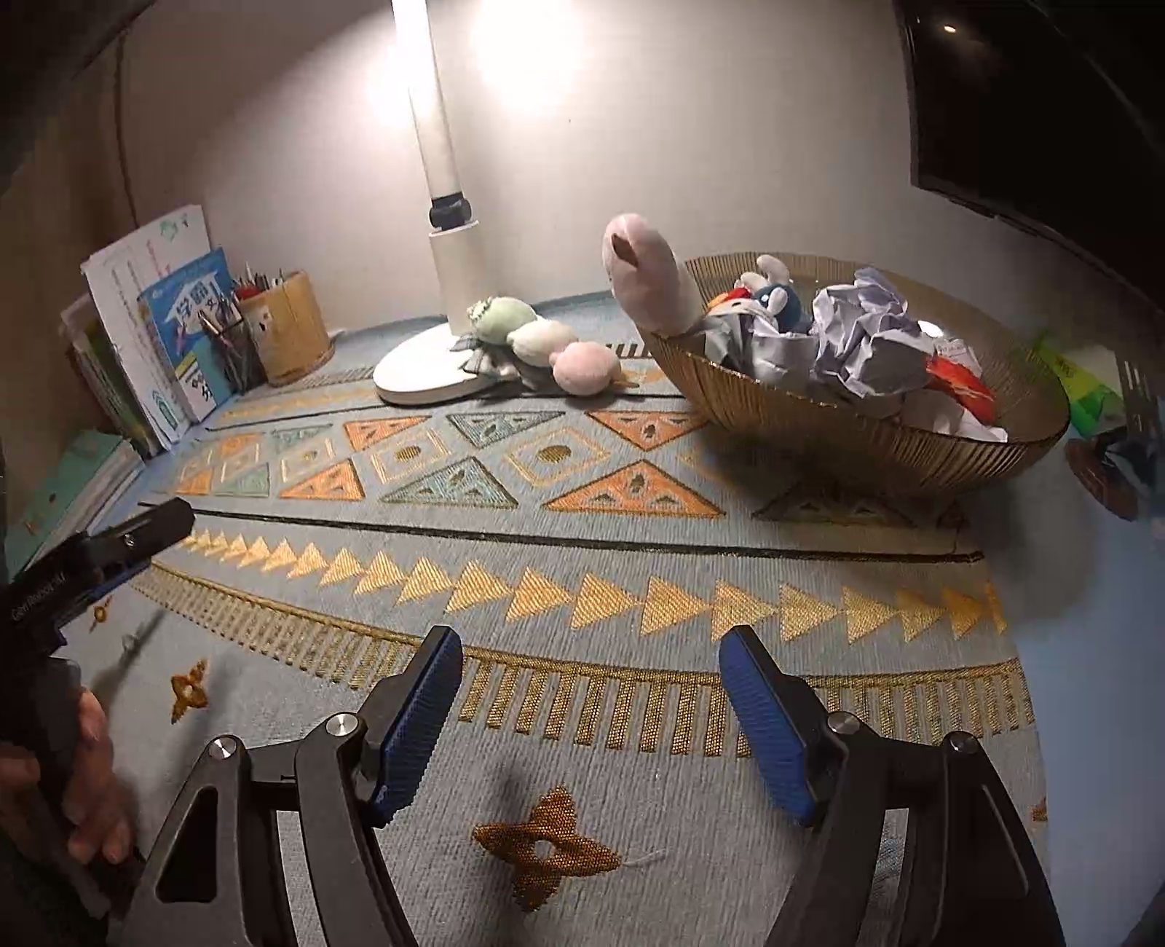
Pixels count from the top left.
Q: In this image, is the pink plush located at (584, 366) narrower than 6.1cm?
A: Yep
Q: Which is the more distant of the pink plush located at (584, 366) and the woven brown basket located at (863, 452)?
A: Farther: the pink plush
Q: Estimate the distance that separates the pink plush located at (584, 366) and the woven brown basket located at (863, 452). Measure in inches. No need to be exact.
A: They're about 7in apart.
